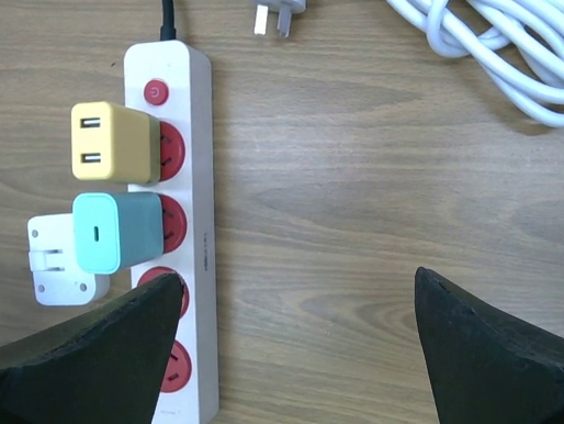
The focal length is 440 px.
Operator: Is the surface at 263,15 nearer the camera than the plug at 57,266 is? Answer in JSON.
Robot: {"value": true}
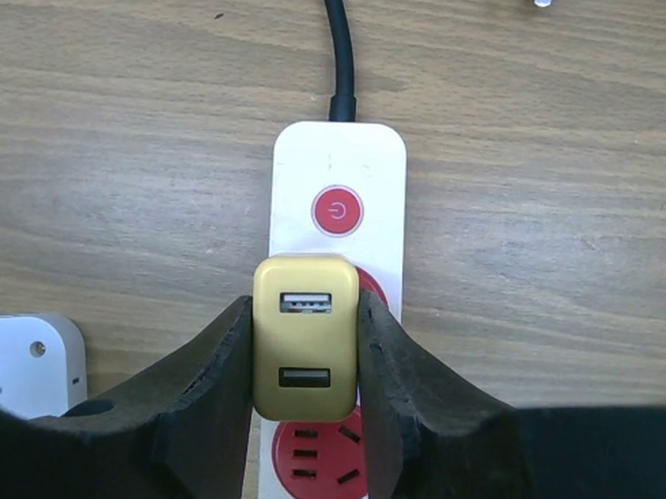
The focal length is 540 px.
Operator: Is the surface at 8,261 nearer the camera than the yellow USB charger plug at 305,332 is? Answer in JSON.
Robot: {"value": false}
